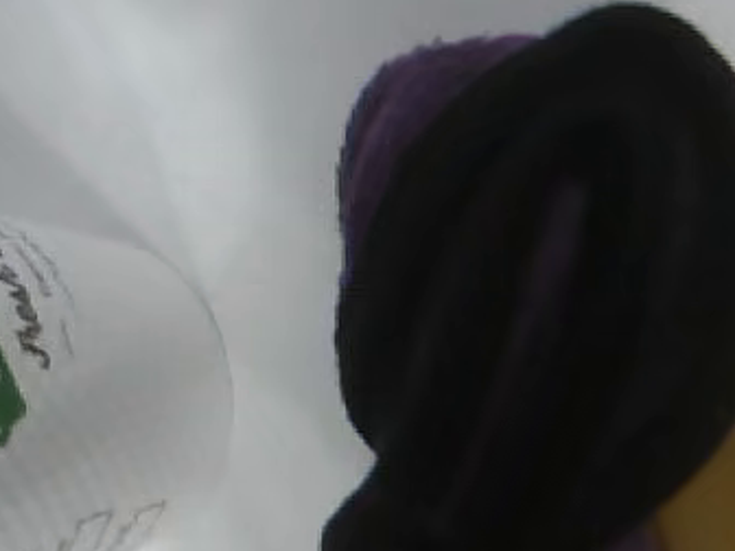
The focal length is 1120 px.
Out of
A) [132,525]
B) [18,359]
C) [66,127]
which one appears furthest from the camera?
[66,127]

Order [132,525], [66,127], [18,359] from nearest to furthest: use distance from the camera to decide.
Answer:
[18,359]
[132,525]
[66,127]

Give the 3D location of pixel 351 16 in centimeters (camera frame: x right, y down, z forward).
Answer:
(-0.2, -4.2, 18.4)

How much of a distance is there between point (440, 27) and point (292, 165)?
0.034 metres

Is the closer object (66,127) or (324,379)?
(324,379)

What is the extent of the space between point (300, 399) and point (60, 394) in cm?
4.2

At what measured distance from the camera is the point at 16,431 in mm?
150

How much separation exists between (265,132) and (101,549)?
7.2cm

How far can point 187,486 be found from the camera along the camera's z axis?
0.187m

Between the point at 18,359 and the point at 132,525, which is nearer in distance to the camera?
the point at 18,359

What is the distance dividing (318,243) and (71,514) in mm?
57

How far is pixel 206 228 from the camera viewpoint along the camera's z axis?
0.650ft

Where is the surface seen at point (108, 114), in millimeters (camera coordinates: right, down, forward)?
(-47, -29, 211)

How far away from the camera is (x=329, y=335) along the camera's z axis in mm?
184

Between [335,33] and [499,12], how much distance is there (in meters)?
0.030

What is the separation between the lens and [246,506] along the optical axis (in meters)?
0.192

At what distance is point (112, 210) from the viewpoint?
0.210 meters

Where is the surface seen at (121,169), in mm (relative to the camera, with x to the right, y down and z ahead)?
(-44, -19, 209)

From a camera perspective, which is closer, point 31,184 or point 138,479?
point 138,479

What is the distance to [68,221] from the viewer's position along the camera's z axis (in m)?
0.216

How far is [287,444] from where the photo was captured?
0.187 m

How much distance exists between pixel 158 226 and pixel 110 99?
0.026m

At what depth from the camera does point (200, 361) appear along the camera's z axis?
18.8 centimetres
